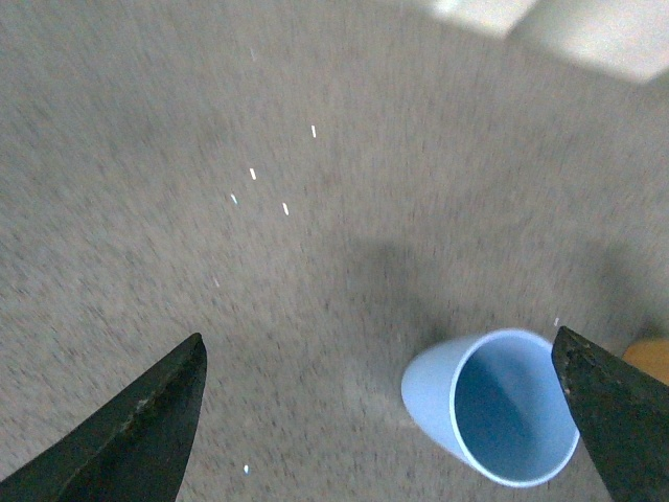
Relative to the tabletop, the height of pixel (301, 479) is 0 millimeters.
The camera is 298 millimeters above the tabletop.
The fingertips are 200 millimeters off the tabletop.
